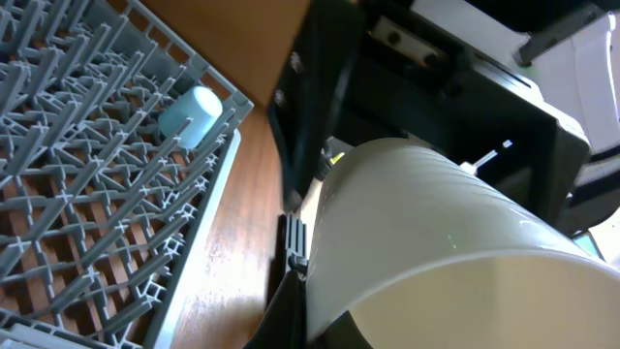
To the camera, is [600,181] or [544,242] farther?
[600,181]

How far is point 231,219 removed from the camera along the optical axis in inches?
21.67

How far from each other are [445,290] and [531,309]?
2.8 centimetres

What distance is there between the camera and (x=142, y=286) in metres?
0.365

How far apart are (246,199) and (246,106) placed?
7.12 inches

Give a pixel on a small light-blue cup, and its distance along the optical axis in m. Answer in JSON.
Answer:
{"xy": [189, 112], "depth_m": 0.489}

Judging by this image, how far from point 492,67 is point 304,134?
0.319ft

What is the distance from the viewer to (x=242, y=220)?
57.2 cm

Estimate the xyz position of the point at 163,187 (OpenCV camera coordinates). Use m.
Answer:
(-0.213, 0.018, 0.454)

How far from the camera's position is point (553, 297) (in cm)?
10.2

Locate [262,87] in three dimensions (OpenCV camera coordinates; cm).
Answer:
(-13.1, -23.3, 84.2)

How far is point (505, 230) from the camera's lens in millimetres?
68

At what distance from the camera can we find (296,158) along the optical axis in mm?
111

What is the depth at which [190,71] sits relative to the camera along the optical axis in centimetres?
59.0

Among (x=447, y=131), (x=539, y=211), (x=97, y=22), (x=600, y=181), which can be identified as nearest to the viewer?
(x=539, y=211)

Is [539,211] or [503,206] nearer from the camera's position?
[503,206]

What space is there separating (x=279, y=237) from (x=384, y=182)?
0.547 m

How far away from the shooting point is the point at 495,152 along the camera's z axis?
15.8 cm
